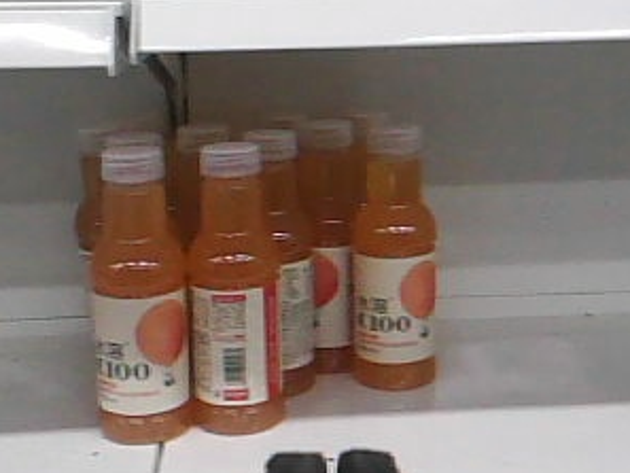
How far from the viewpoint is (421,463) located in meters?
0.67

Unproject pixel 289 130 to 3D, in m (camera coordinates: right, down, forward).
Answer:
(-0.019, -0.077, 0.773)

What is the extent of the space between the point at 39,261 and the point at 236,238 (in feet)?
0.95

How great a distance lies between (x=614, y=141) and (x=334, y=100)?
0.25 metres

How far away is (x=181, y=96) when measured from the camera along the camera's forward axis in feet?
2.94

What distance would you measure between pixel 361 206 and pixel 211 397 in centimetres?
18.5

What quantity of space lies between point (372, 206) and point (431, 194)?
0.542 feet

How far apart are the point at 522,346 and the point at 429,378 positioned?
0.12 meters

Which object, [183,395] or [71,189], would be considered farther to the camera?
[71,189]

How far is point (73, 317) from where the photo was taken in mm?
922

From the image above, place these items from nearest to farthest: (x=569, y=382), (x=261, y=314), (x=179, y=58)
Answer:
(x=261, y=314) → (x=569, y=382) → (x=179, y=58)

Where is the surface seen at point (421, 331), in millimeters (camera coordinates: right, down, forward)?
(79, 72, 778)

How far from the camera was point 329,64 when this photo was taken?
0.90 meters

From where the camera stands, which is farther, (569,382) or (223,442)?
(569,382)

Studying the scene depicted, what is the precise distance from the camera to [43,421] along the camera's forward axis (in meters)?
0.75

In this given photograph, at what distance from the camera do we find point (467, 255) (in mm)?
937

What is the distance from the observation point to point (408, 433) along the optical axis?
0.71 metres

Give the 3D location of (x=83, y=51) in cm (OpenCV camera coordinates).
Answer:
(-11.5, -9.2, 52.9)

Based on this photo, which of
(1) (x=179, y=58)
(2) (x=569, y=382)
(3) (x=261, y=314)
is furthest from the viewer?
(1) (x=179, y=58)

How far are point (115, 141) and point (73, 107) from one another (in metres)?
0.17

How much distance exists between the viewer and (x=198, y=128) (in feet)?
2.59

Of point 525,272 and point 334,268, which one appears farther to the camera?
point 525,272

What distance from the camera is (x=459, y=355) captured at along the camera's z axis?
853 millimetres
